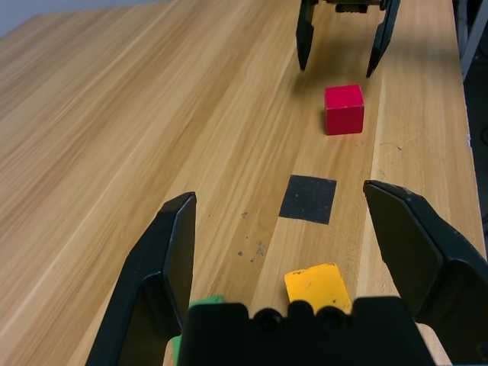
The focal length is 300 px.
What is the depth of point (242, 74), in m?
0.481
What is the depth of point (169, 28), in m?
0.642
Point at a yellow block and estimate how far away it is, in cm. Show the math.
Pixel: (316, 285)
Edges: (288, 299), (345, 286)
Apparent size = sqrt((345 - 288)**2 + (299 - 286)**2) = 58 px
Physical size ~ 4.1 cm
Distance from the camera = focal length * physical size / apparent size = 300 * 4.1 / 58 = 21.2 cm
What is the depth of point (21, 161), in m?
0.447
